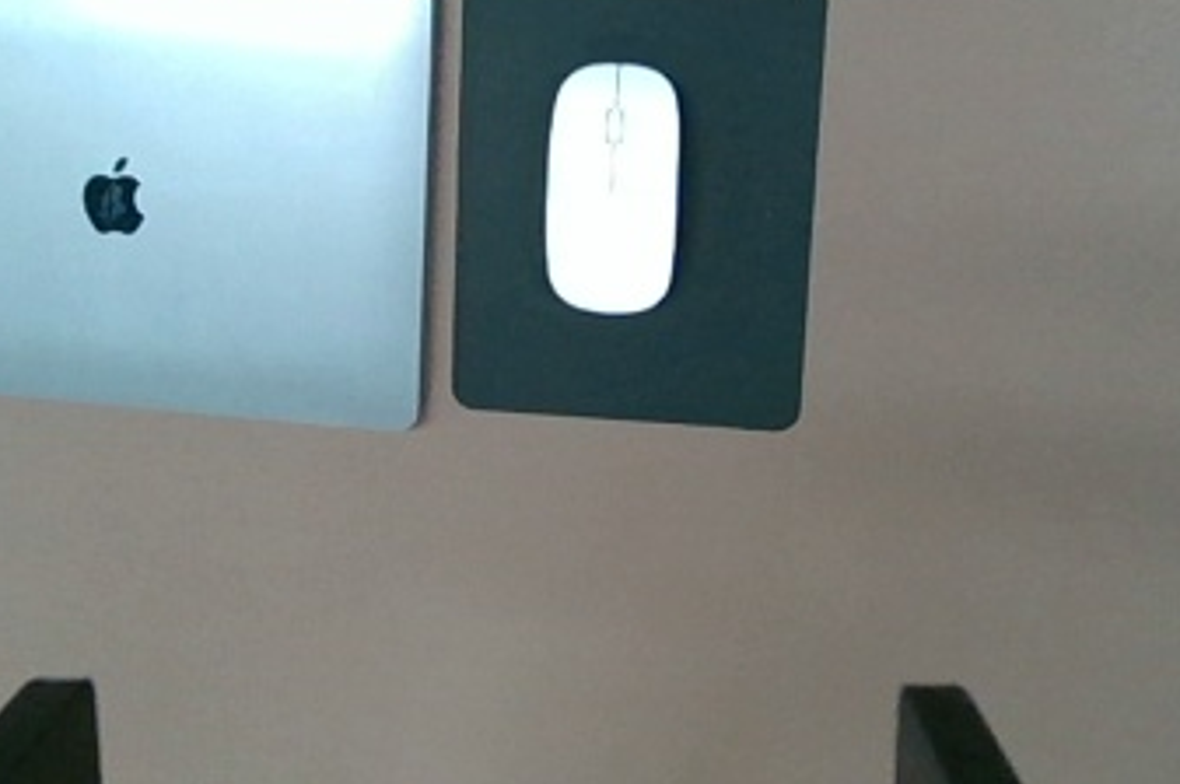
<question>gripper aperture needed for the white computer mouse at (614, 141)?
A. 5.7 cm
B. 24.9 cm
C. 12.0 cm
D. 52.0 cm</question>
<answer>A.</answer>
